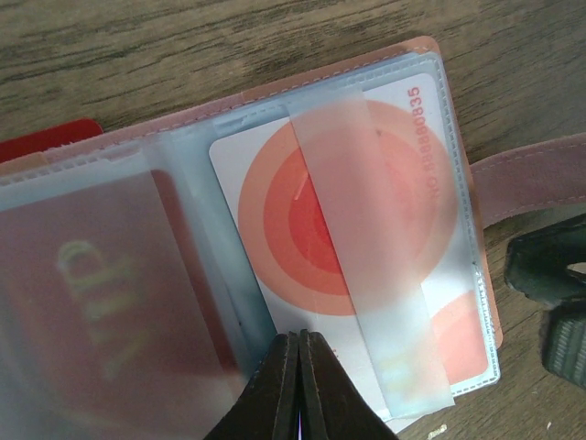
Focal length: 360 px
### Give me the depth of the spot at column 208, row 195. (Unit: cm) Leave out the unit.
8.0

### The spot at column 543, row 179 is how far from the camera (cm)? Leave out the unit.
11.0

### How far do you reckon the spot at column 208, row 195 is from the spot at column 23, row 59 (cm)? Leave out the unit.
4.5

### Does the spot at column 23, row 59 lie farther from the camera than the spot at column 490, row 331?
no

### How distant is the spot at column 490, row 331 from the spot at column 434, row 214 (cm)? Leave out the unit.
4.0

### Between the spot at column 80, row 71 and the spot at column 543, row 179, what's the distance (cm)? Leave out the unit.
12.9

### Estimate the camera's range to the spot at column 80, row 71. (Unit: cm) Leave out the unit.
7.5

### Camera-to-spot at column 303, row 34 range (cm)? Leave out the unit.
9.0

